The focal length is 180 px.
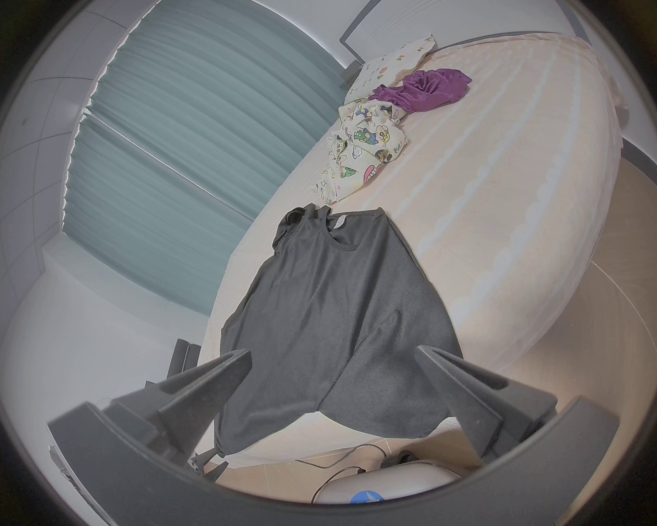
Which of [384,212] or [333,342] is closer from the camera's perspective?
[333,342]

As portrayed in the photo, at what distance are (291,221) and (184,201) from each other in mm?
1711

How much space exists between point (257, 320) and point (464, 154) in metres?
0.499

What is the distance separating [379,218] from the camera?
0.787ft

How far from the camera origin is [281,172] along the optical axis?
5.021ft

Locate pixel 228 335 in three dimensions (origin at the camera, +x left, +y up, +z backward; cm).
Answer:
(31.8, -22.8, -49.5)

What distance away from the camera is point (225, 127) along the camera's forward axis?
1165 mm

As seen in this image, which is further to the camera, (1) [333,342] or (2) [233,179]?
(2) [233,179]

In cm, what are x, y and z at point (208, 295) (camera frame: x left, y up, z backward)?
(163.6, -44.3, -212.4)

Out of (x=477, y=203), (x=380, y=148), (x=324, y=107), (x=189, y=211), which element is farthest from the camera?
(x=189, y=211)

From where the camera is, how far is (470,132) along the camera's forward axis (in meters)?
0.190

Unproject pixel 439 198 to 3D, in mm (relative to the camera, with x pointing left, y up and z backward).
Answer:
(-138, 81, -193)

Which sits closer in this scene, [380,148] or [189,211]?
[380,148]

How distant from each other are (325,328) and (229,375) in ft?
0.538

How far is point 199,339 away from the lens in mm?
1987

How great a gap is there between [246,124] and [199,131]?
16.85 inches

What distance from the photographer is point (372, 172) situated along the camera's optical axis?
311 mm

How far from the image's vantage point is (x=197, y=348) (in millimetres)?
1821

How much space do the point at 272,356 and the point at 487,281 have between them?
0.309m

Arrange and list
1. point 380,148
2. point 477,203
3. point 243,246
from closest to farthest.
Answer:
point 477,203 < point 380,148 < point 243,246

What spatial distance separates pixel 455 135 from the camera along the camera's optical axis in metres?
0.210

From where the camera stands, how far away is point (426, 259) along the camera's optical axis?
17.2 cm

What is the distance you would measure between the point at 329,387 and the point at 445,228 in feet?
0.714
